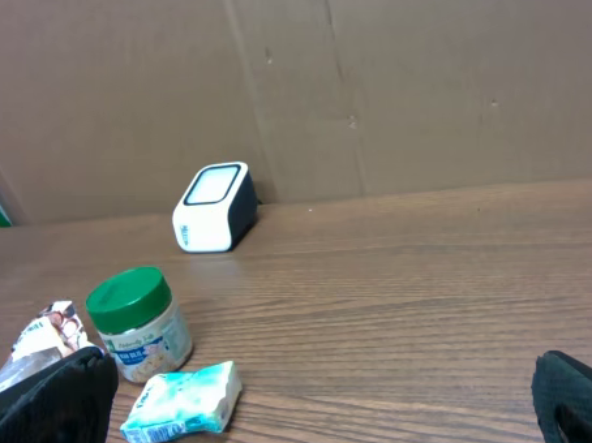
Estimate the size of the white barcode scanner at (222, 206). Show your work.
Real size ≈ 11.7 cm
Edge pixels: (174, 212), (257, 203)
Size in pixels = √((257 − 174)² + (212 − 203)²) = 83 px
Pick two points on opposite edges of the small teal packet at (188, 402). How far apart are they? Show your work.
Real size ≈ 8.0 cm
Edge pixels: (129, 414), (239, 393)
Size in pixels = √((239 − 129)² + (414 − 393)²) = 112 px
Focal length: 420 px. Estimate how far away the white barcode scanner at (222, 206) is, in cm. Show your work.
Distance from the camera = focal length × real size ÷ size in pixels = 420 × 11.7 ÷ 83 = 59.2 cm
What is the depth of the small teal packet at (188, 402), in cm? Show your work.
Distance from the camera = focal length × real size ÷ size in pixels = 420 × 8.0 ÷ 112 = 30.0 cm
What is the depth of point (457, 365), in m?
0.322
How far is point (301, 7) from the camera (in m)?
0.557
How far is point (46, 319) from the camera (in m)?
0.412
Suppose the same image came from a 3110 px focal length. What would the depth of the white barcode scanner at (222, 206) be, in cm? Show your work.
Distance from the camera = focal length × real size ÷ size in pixels = 3110 × 11.7 ÷ 83 = 438.4 cm
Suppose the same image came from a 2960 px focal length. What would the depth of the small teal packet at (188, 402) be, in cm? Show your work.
Distance from the camera = focal length × real size ÷ size in pixels = 2960 × 8.0 ÷ 112 = 211.4 cm
